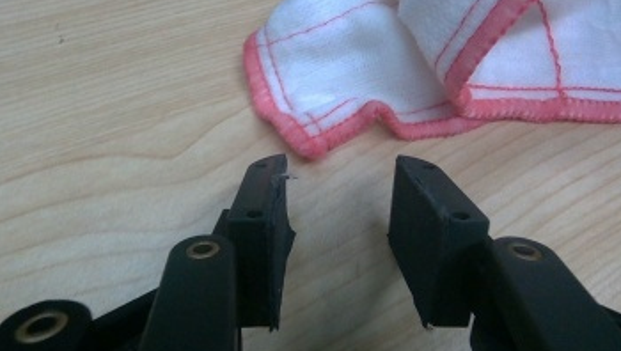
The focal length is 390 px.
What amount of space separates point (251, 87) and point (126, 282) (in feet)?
0.236

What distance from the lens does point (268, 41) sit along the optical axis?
0.428 feet

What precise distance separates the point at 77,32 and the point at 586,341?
181mm

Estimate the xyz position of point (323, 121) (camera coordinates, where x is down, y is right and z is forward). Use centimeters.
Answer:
(-1.7, 0.4, 12.3)

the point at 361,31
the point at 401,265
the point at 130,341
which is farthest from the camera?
the point at 361,31

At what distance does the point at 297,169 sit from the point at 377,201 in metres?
0.026

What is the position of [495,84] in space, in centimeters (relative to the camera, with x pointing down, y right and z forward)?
(-3.1, 6.3, 13.2)

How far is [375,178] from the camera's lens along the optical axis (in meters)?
0.120

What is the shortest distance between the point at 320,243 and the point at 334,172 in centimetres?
2.4

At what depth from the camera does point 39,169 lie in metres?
0.120

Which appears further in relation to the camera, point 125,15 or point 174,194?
point 125,15

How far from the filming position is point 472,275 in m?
0.069

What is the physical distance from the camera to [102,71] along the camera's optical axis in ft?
0.460

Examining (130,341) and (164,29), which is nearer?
(130,341)

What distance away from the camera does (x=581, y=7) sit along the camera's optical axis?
0.141 meters

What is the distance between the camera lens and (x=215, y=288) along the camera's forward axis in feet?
0.202

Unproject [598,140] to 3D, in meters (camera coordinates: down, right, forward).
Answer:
(-0.011, 0.095, 0.127)

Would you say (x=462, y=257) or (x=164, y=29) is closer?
(x=462, y=257)

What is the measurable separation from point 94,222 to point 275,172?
6.1cm

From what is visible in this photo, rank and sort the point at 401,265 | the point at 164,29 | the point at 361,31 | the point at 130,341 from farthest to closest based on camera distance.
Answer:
the point at 164,29 > the point at 361,31 > the point at 401,265 > the point at 130,341

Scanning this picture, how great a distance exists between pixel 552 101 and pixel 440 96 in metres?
0.039

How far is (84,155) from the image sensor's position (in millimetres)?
123

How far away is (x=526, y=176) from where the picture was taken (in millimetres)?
120
